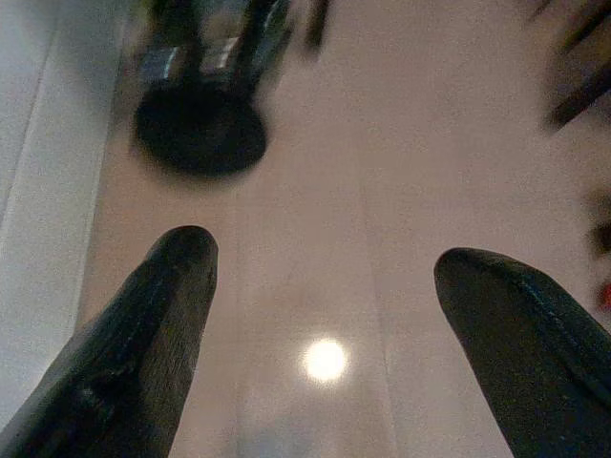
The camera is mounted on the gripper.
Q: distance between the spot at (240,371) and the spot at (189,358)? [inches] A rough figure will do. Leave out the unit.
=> 27
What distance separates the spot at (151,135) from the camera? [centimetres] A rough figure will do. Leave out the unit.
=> 83
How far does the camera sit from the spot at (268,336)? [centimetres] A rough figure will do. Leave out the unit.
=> 74
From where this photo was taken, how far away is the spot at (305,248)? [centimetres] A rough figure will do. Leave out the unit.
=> 81
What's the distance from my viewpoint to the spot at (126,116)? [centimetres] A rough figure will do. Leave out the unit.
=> 87
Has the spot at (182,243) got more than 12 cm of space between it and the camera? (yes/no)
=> No
